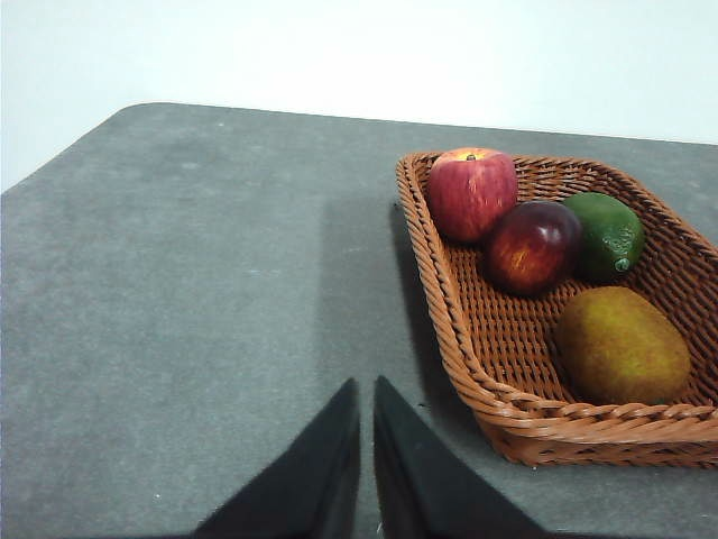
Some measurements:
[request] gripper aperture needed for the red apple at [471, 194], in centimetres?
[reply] 6.5 cm
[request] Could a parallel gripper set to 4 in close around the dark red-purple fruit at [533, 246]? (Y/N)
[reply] Y
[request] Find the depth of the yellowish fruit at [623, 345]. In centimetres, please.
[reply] 25.2 cm
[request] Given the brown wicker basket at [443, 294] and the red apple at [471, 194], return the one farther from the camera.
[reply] the red apple
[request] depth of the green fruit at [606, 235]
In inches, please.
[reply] 13.6 in
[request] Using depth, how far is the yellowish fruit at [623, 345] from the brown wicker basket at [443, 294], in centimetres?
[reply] 9.0 cm
